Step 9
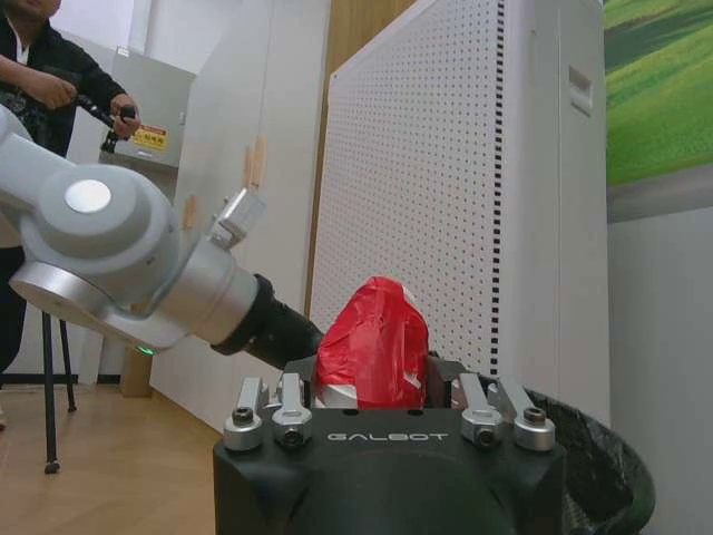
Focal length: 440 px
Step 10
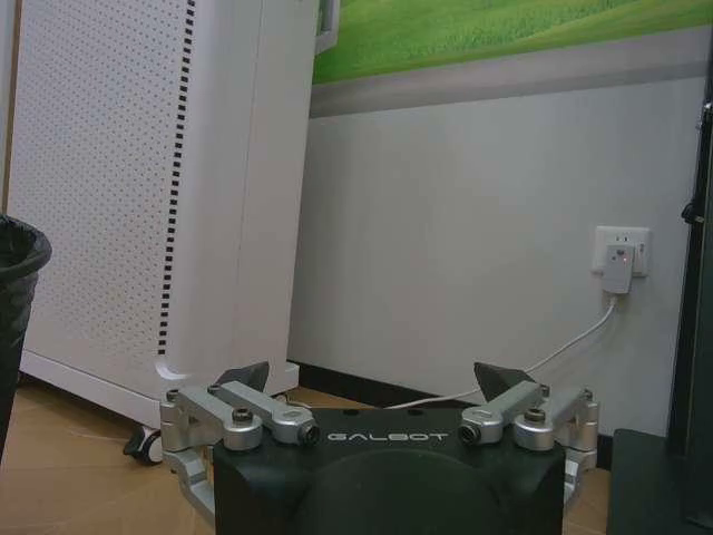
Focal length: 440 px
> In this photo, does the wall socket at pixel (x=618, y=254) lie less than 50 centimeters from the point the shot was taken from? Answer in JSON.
{"result": false}
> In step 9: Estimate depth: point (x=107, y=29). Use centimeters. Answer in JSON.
{"result_cm": 285}
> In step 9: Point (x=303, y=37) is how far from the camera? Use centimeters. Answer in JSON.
{"result_cm": 128}
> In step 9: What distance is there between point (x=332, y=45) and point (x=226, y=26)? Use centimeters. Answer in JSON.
{"result_cm": 263}
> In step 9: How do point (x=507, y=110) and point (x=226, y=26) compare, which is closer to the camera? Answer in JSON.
{"result": "point (x=507, y=110)"}
